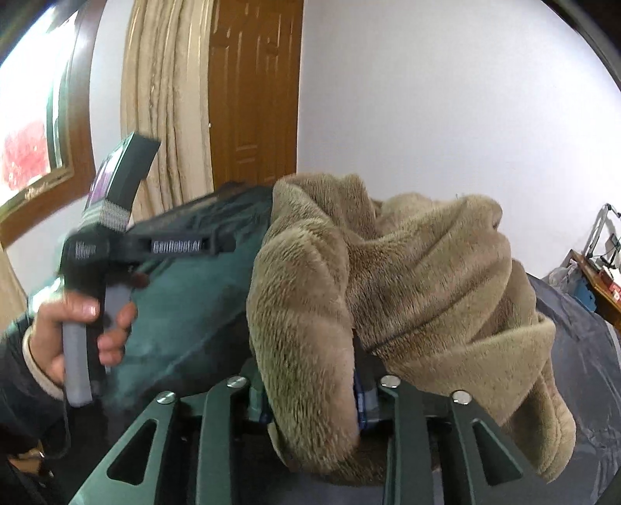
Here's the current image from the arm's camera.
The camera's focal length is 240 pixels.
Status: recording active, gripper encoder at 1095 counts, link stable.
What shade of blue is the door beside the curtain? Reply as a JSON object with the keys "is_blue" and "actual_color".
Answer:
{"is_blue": false, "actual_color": "brown"}
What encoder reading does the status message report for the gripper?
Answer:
1095 counts
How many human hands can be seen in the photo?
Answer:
One hand
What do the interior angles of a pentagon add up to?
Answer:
The interior angles of a pentagon add up to 540 degrees.
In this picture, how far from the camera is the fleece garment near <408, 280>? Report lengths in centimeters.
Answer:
Looks like 12.8 centimetres.
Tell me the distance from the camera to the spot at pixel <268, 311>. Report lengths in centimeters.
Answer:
Roughly 7.9 centimetres.
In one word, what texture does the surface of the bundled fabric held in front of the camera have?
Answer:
Fuzzy
